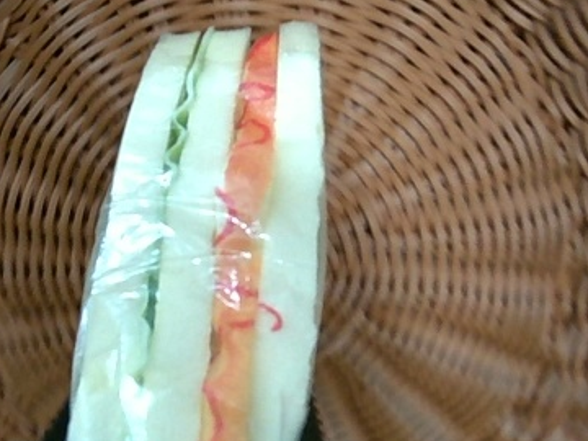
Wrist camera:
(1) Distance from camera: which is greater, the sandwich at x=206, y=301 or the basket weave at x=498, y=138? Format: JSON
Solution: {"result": "basket weave"}
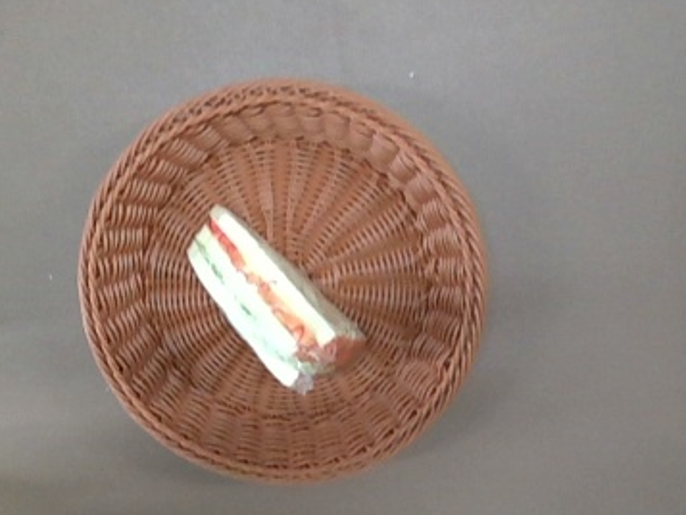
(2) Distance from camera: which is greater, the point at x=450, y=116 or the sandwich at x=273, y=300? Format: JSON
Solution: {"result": "point at x=450, y=116"}
